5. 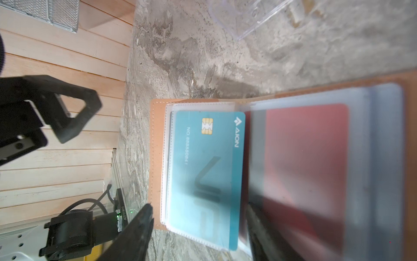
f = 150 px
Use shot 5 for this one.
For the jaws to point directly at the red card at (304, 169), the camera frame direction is up.
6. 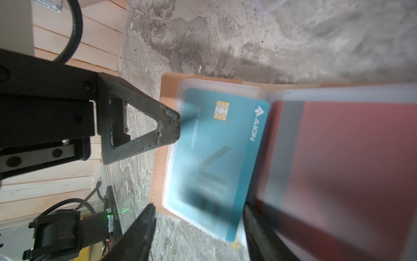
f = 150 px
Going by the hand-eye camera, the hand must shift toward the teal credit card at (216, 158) up.
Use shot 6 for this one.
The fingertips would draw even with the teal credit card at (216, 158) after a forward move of 0.012 m.
